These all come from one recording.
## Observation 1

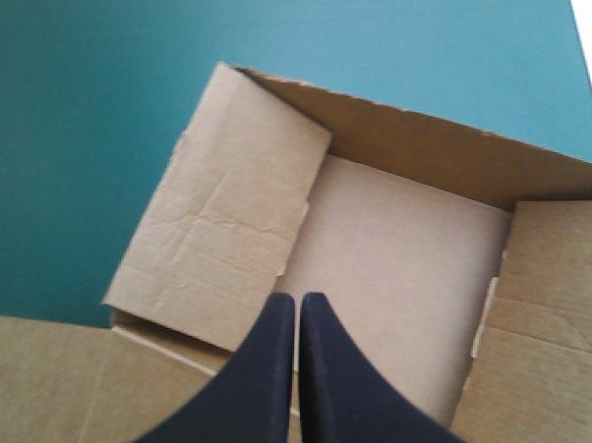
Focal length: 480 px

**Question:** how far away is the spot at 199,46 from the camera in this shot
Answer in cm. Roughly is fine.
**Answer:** ~47 centimetres

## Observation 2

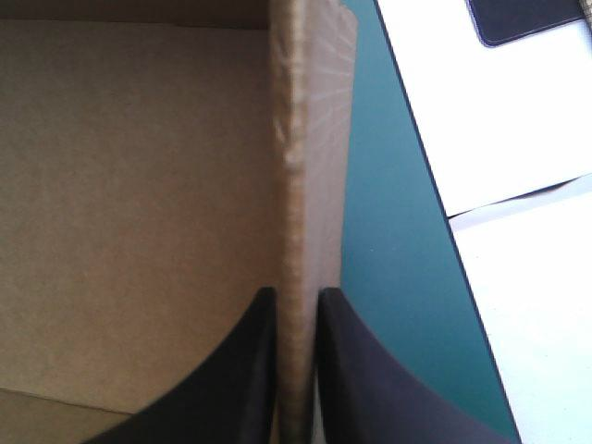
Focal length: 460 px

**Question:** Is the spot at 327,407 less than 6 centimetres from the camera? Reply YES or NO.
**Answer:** NO

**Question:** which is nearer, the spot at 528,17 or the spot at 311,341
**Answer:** The spot at 311,341

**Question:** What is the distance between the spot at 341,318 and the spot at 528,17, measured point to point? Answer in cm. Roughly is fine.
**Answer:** ~30 centimetres

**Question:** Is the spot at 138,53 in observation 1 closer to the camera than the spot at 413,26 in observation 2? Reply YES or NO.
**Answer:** NO

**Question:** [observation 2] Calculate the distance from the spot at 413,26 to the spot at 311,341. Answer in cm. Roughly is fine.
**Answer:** ~28 centimetres

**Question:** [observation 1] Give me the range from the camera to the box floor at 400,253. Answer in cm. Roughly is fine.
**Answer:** ~39 centimetres

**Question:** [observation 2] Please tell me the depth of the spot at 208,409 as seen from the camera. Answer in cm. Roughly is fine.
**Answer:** ~7 centimetres

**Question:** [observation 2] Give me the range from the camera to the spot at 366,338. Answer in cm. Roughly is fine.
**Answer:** ~9 centimetres

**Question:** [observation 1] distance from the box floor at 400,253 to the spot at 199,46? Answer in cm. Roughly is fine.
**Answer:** ~28 centimetres

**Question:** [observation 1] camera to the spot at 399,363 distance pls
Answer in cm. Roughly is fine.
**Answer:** ~37 centimetres

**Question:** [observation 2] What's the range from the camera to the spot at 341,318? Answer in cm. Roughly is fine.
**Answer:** ~10 centimetres

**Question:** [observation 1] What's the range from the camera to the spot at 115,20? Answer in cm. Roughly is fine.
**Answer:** ~49 centimetres

